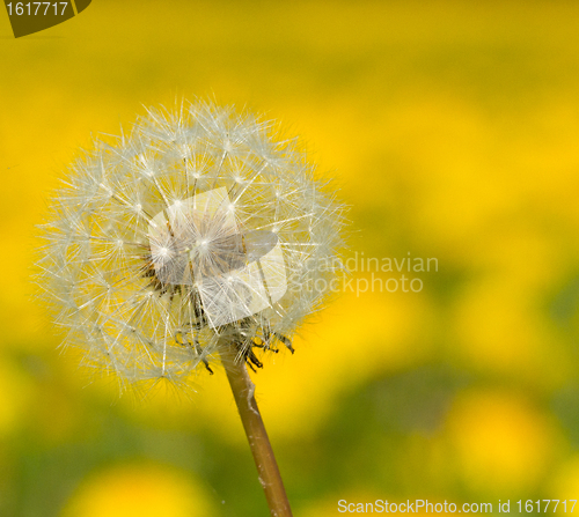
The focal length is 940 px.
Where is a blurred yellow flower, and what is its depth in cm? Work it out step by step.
Pixel: (499, 442)
Endpoints: (455, 401), (541, 479)
Size in pixels = √((541 - 455)² + (479 - 401)²) = 116 px
Physical size ≈ 3.8 cm
Distance from the camera = focal length × physical size / size in pixels = 940 × 3.8 / 116 = 30.8 cm
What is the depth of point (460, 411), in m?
0.310
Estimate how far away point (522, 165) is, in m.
0.318
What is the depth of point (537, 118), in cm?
31.7
